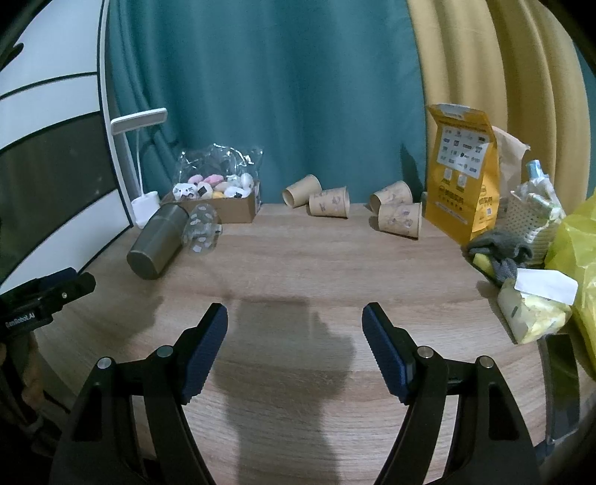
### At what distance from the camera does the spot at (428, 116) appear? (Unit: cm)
43.1 centimetres

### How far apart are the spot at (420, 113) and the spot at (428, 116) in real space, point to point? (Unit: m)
0.023 metres

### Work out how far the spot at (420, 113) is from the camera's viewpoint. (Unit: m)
0.437 metres

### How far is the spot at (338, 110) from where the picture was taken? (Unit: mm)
450 millimetres

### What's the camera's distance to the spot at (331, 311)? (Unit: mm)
289 millimetres

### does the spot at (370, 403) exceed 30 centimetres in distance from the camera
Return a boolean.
false

